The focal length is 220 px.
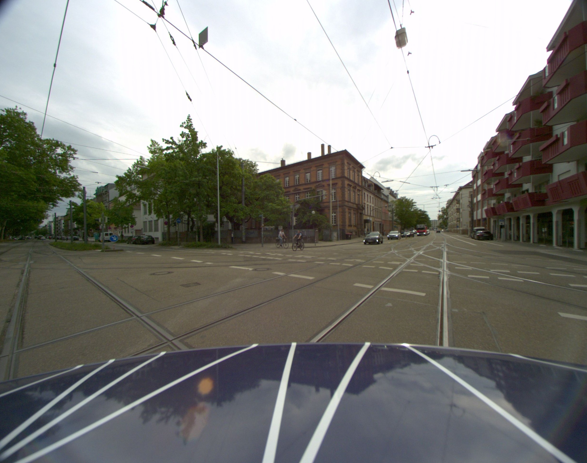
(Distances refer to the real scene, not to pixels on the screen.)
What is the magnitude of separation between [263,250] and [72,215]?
7517 centimetres

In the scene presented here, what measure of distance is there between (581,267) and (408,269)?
22.5 ft

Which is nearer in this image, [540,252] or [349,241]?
[540,252]

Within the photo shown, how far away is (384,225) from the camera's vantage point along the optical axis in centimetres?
6831

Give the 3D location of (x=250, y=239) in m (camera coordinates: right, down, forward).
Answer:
(-5.47, 1.07, 28.04)

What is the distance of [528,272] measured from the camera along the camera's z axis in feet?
24.7

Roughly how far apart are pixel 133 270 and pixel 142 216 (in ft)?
154

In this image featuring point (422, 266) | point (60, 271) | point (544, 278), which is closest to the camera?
point (544, 278)

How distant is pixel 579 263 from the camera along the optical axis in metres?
9.59

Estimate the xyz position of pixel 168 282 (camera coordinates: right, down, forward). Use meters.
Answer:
(-4.22, 1.73, 7.36)

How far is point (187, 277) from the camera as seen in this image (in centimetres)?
810

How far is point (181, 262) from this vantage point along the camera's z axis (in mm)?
12215

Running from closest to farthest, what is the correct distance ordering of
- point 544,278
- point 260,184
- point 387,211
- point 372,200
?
1. point 544,278
2. point 260,184
3. point 372,200
4. point 387,211

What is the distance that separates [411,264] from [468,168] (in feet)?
80.6

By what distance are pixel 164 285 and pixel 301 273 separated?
4.73m

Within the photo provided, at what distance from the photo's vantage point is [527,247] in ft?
59.2

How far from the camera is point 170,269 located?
9965mm

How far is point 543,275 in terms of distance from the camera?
702 centimetres

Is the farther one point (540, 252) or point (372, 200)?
point (372, 200)

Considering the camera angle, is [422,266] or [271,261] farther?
[271,261]

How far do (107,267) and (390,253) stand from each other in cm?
1591

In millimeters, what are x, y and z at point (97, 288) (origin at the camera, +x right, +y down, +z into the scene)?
(-6131, 1775, 6826)

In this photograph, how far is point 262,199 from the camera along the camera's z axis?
89.5ft
